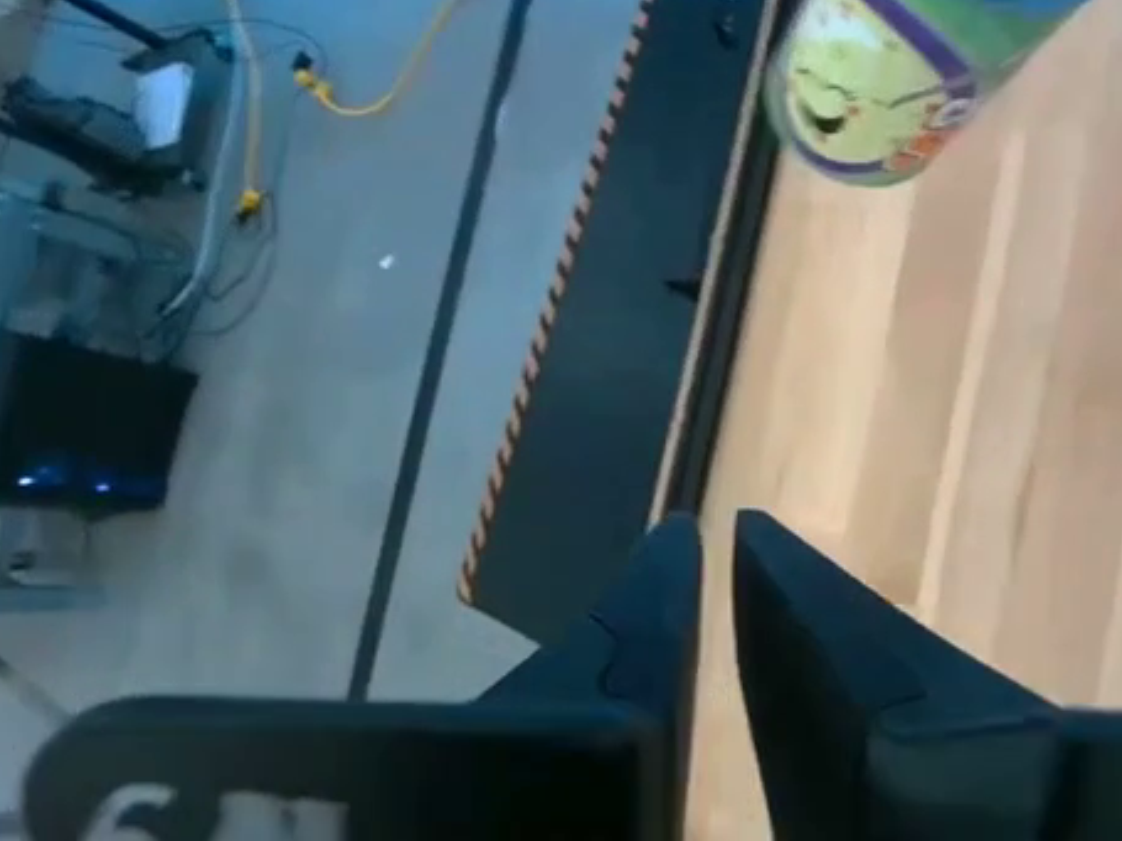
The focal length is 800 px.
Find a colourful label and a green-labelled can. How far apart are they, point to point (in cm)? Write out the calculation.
Colourful label: pixel (871, 80), depth ≈ 21.7 cm
Green-labelled can: pixel (916, 28), depth ≈ 20.1 cm
Difference across the image ≈ 0.9 cm
Depth difference = 21.7 − 20.1 = 1.6 cm
Distance = √(difference across the image² + depth difference²) = √(0.9² + 1.6²) = 1.8 cm
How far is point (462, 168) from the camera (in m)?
2.098
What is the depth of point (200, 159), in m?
2.896
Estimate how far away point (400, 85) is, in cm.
232.8
